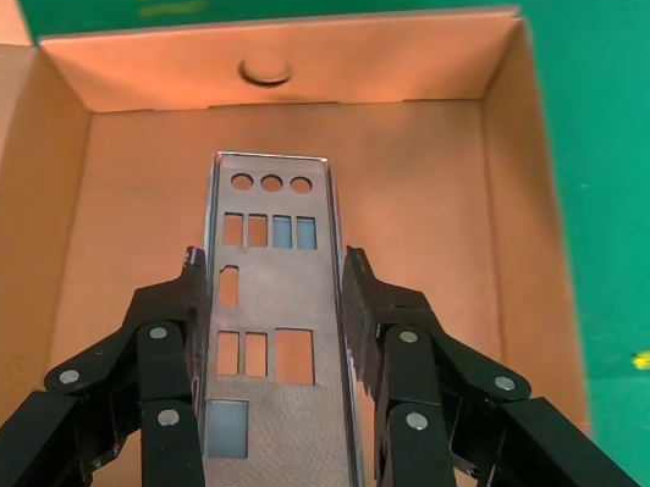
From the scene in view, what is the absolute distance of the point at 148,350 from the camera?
0.111 meters

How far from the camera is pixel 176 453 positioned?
8.6 cm

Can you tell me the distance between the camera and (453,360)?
0.121m

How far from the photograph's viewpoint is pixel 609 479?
93mm

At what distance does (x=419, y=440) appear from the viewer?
9.6 cm

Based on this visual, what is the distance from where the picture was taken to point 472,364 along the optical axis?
0.121 metres

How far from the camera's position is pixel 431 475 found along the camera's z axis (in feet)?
0.293
